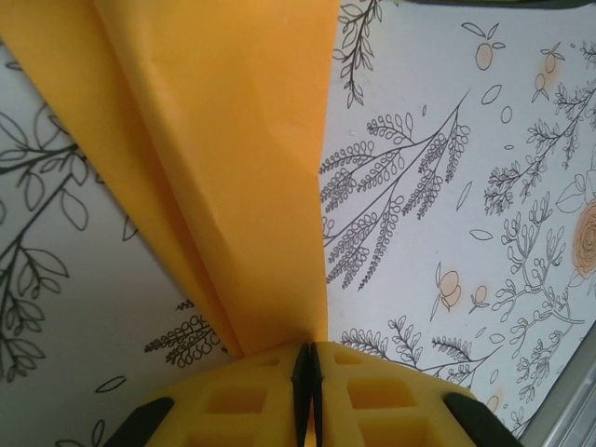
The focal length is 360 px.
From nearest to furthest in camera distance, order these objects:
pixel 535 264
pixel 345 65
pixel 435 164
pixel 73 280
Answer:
pixel 73 280 < pixel 345 65 < pixel 435 164 < pixel 535 264

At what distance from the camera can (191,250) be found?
74 millimetres

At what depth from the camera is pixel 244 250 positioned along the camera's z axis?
0.079 metres

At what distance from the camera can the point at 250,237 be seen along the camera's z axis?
3.13 inches

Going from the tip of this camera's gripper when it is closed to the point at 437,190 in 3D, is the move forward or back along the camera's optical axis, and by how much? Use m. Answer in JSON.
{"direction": "forward", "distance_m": 0.018}

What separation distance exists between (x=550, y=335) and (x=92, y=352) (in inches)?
7.47

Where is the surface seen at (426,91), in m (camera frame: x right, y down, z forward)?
(0.036, -0.038, 0.103)

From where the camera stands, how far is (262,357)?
0.079 metres

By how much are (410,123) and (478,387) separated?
11.0 centimetres

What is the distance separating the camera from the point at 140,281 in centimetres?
7.1

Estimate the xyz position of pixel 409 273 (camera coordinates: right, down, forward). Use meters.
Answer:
(0.033, 0.015, 0.111)

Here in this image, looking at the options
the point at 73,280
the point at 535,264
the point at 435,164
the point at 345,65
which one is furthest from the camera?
the point at 535,264

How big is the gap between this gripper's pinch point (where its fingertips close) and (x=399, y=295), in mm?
35

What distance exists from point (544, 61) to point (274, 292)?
0.130 metres

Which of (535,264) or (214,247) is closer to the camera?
(214,247)

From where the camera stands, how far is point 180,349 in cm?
7.7

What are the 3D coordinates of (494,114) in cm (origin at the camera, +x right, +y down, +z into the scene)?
(6.4, -3.7, 12.0)

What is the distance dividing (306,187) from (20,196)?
0.055 m

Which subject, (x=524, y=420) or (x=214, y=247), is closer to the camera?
(x=214, y=247)

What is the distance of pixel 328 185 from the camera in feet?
0.295

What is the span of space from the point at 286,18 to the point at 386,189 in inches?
1.96

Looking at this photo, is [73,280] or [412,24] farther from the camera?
[412,24]

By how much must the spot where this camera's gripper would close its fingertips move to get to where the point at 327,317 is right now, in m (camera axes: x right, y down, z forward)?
(0.005, -0.010, 0.002)

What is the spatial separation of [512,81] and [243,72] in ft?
0.327

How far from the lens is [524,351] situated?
6.24 inches

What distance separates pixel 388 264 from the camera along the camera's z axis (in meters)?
0.106

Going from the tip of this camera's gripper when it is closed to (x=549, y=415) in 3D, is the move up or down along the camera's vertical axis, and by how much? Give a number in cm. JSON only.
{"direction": "down", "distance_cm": 6.5}
